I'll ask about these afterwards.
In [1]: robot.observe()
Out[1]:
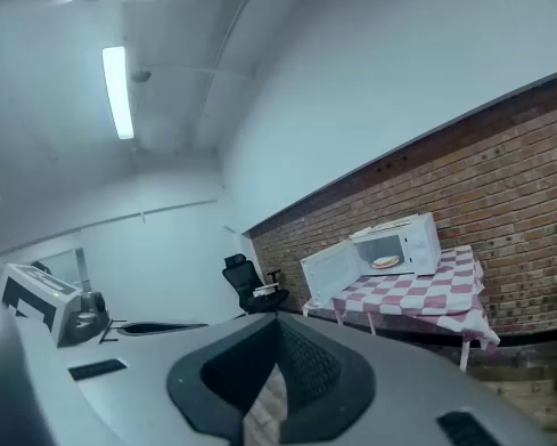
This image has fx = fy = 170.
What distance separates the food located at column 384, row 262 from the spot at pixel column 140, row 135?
332 centimeters
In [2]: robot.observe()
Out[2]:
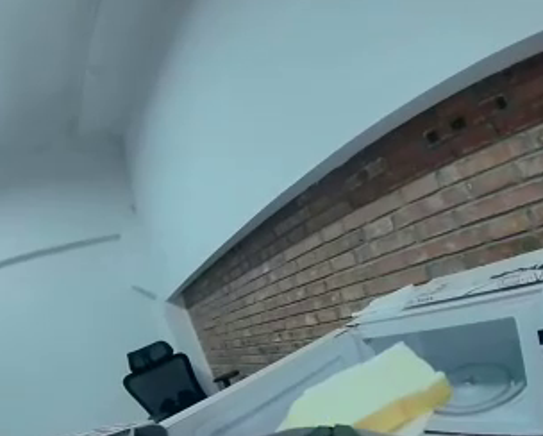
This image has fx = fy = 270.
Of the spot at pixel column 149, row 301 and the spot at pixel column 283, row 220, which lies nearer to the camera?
The spot at pixel column 283, row 220
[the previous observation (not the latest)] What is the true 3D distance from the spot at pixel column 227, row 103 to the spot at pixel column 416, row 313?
285 centimeters
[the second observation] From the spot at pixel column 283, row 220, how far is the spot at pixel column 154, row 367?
147 centimeters
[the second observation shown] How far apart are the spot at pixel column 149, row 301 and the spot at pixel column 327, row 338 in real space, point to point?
230 centimeters
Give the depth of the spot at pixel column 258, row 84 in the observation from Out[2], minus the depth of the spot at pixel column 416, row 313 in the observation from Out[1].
52 centimeters
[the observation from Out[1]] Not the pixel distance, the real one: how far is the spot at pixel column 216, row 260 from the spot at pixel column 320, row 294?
225 centimeters
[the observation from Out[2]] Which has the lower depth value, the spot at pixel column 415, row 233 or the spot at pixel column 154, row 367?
The spot at pixel column 415, row 233
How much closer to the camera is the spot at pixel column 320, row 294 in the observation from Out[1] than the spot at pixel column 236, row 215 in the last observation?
38 centimeters
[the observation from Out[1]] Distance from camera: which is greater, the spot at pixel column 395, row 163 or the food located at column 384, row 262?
The spot at pixel column 395, row 163
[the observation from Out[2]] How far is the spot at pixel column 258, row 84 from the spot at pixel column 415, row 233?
75 centimeters
